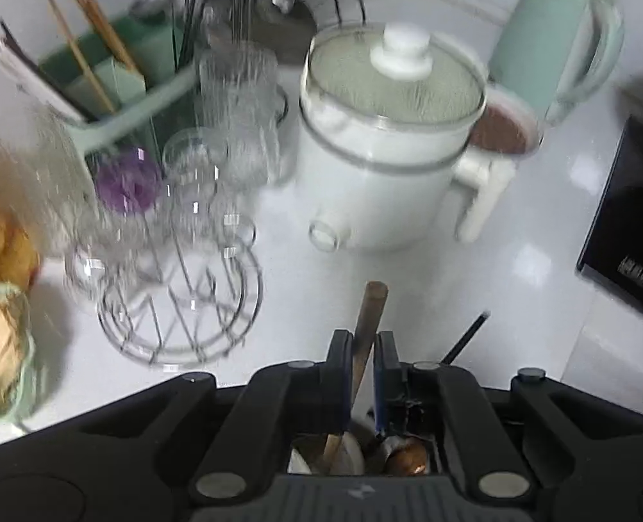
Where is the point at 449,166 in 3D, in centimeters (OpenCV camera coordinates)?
(11.7, -8.7, 42.6)

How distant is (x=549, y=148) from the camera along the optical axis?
65.6 cm

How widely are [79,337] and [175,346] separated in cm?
10.2

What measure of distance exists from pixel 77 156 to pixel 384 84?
0.983 feet

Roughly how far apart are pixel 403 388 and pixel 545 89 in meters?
0.68

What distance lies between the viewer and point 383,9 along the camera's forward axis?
0.85m

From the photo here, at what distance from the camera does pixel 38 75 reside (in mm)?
329

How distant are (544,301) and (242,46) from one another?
43.5 cm

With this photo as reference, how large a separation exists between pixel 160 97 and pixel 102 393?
0.951 ft

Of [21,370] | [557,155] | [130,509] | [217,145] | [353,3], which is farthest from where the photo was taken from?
[353,3]

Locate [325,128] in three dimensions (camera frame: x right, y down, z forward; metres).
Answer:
(0.003, -0.114, 0.403)

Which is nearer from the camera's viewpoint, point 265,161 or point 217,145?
point 217,145

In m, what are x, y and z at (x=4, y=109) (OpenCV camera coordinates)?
(-0.334, -0.150, 0.402)

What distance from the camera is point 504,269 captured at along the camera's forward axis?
52.5 centimetres

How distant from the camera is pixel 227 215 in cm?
46.0

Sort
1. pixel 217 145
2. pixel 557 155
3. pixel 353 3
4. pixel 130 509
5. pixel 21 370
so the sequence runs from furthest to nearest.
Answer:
pixel 353 3 > pixel 557 155 > pixel 217 145 > pixel 21 370 > pixel 130 509

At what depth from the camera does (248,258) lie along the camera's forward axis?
50.4 cm

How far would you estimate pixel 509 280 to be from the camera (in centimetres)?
51.6

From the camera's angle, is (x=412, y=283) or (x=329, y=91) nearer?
(x=329, y=91)

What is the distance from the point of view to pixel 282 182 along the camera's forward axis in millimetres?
569

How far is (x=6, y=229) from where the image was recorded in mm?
406

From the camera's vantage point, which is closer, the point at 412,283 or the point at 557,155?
the point at 412,283

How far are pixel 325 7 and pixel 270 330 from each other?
0.59 m
